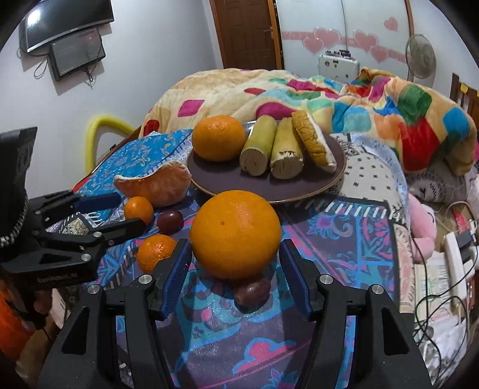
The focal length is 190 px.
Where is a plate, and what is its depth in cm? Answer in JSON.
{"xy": [213, 179], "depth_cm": 20.7}
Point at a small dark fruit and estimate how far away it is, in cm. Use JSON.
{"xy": [170, 222], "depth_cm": 16.7}
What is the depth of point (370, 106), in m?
0.422
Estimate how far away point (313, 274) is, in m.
0.078
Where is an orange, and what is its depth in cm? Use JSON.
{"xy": [235, 232], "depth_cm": 10.6}
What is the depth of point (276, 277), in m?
0.126
